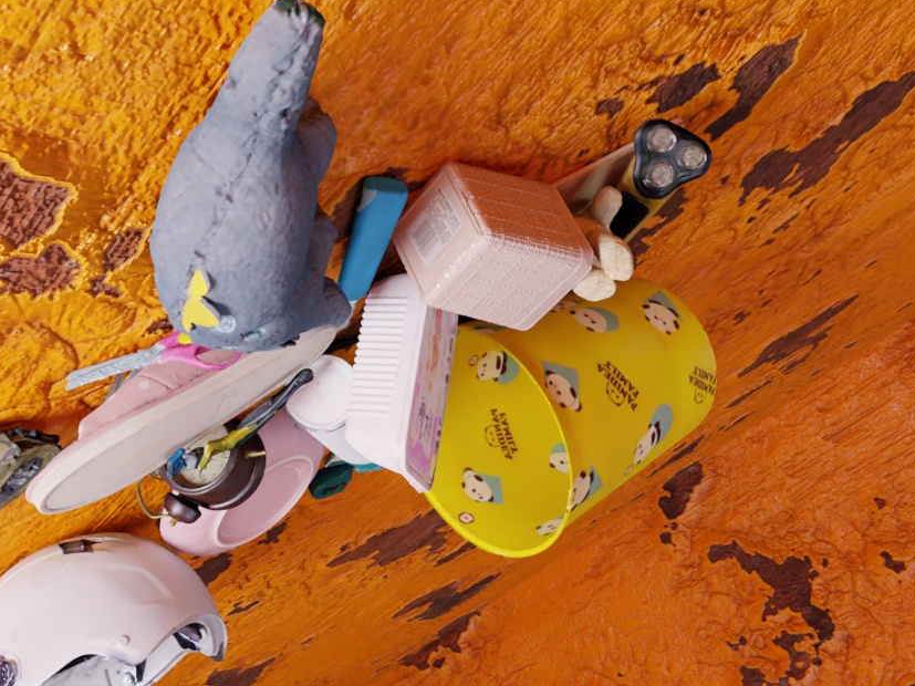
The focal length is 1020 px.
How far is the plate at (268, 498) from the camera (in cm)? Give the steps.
Edge pixels: (183, 553), (311, 435)
Actual span across the view: about 16.8 cm
Span in the image = sqrt((311 - 183)^2 + (553 - 435)^2) = 174 px
Depth = focal length * actual span / span in the image = 1020 * 16.8 / 174 = 98.5 cm
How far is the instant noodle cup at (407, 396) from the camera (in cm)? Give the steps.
Edge pixels: (412, 278), (380, 465)
Actual span across the view: about 15.6 cm
Span in the image = sqrt((412 - 380)^2 + (465 - 278)^2) = 190 px
Depth = focal length * actual span / span in the image = 1020 * 15.6 / 190 = 83.7 cm
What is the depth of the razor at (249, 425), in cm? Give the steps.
Edge pixels: (166, 472), (313, 377)
Actual span across the view: about 13.8 cm
Span in the image = sqrt((313 - 166)^2 + (472 - 377)^2) = 175 px
Depth = focal length * actual span / span in the image = 1020 * 13.8 / 175 = 80.4 cm
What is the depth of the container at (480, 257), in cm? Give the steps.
Edge pixels: (397, 223), (590, 271)
Actual span across the view: about 14.6 cm
Span in the image = sqrt((590 - 397)^2 + (271 - 223)^2) = 199 px
Depth = focal length * actual span / span in the image = 1020 * 14.6 / 199 = 74.8 cm
